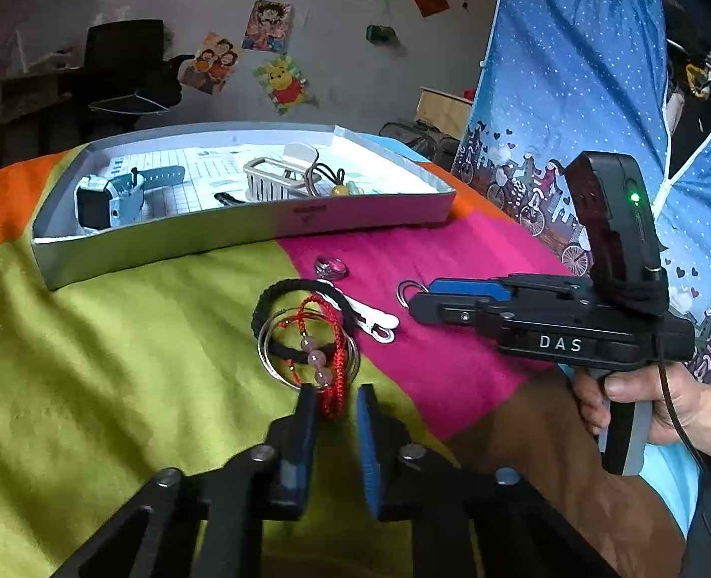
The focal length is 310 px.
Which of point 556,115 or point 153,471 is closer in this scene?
point 153,471

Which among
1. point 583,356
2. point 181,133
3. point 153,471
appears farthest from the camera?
point 181,133

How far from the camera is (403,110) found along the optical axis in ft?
7.101

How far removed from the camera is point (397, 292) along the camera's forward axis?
0.671ft

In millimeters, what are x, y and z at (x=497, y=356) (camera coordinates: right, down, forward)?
(92, 42, 181)

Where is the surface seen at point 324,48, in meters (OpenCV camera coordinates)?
(-0.172, -1.608, 1.588)

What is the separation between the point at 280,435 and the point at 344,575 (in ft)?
0.184

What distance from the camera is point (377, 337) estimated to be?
167 mm

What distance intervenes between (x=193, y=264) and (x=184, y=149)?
0.250m

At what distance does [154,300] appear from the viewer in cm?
13.3

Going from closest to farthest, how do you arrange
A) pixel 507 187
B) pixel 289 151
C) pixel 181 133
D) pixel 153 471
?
1. pixel 153 471
2. pixel 289 151
3. pixel 181 133
4. pixel 507 187

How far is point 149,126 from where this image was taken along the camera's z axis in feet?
4.549

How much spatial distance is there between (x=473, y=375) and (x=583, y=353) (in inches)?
2.69

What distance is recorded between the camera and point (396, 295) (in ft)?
0.662

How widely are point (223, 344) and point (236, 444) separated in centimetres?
4.7

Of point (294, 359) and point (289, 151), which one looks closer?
point (294, 359)

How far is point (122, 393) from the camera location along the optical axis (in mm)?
97

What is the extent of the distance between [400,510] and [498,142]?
1.148 meters

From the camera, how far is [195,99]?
1.444 metres

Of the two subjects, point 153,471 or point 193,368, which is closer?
point 153,471

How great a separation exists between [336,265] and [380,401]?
10.2cm

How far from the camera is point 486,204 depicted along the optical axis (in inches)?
16.83

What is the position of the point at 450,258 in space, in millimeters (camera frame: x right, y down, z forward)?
(84, -28, 263)
